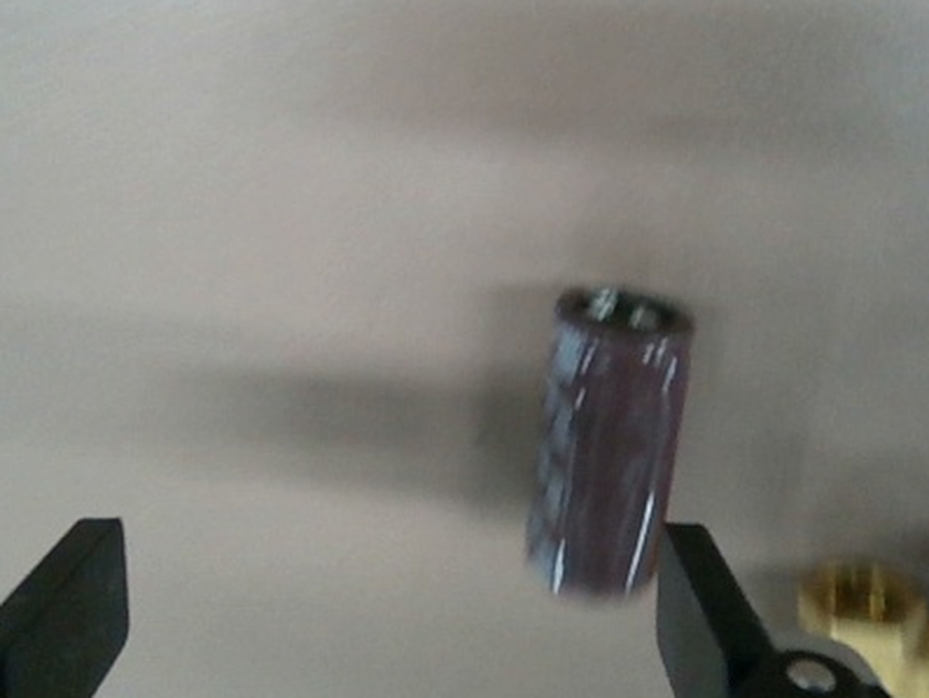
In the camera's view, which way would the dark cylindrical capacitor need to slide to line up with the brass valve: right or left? Right
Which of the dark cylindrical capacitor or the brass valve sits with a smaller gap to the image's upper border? The dark cylindrical capacitor
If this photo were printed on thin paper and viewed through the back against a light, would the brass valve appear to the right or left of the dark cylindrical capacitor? Left
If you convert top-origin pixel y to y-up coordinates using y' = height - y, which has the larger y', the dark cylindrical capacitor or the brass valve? The dark cylindrical capacitor
